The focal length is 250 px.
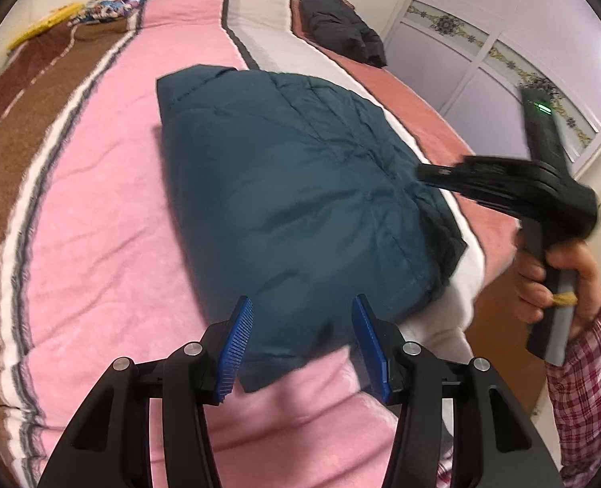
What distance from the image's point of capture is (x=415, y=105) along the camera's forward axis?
0.68 m

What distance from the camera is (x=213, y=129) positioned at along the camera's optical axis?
0.18 m

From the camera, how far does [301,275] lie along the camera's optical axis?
6.08 inches

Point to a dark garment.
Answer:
(343, 24)

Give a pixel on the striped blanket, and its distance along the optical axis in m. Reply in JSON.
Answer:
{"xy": [103, 219], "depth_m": 0.203}

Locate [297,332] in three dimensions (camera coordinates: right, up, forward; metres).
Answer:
(-0.002, -0.055, 0.150)

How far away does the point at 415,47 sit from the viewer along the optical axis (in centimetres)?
121.0

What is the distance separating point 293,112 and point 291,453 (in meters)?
0.29

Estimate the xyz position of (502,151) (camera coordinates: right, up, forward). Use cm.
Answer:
(113.3, 51.7, 97.5)

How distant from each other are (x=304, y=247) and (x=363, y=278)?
4.8 cm

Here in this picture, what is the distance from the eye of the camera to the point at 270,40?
0.65 m

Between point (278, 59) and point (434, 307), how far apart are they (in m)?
0.68

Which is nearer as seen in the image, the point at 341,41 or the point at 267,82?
the point at 267,82

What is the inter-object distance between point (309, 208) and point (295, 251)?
0.03 m

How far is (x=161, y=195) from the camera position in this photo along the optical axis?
0.24m

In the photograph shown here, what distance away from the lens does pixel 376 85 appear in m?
0.65

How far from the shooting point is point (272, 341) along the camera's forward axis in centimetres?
14.6

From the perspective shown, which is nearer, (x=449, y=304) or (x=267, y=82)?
(x=267, y=82)

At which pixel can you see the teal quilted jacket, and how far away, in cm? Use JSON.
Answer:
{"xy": [303, 188], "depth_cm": 17.2}

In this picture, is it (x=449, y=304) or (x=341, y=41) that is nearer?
(x=449, y=304)
